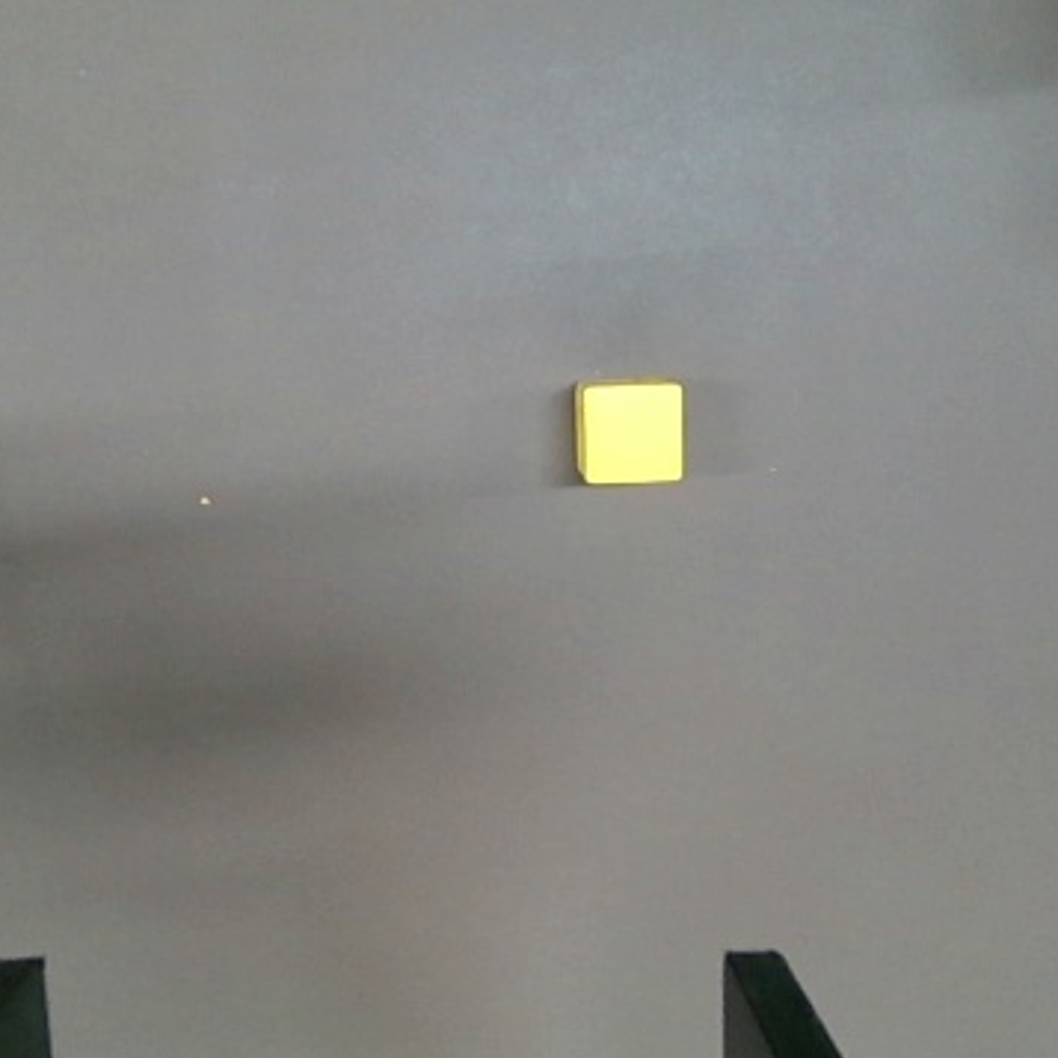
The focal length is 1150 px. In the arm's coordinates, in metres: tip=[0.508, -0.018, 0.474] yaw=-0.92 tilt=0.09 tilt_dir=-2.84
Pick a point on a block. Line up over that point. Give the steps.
Block: pixel (629, 431)
Where the gripper would land: (460, 495)
Error right in the picture ≈ 0.087 m
Error up in the picture ≈ 0.038 m
Picture right, in the arm's axes = (cos(yaw), sin(yaw)) = (cos(-0.92), sin(-0.92)) = (0.606, -0.796)
Picture up, in the arm's axes = (-sin(yaw), cos(yaw)) = (0.796, 0.606)
Move = error right × picture right + error up × picture up = 0.087 × (0.606, -0.796) + 0.038 × (0.796, 0.606) = (0.083, -0.046) m
New position = tip + move = (0.508, -0.018) + (0.083, -0.046) = (0.591, -0.064) m
Length of the move = √(0.083² + (-0.046)²) = 0.095 m
Lined up already (within 0.02 m)? 0.095 ≥ 0.02, so no
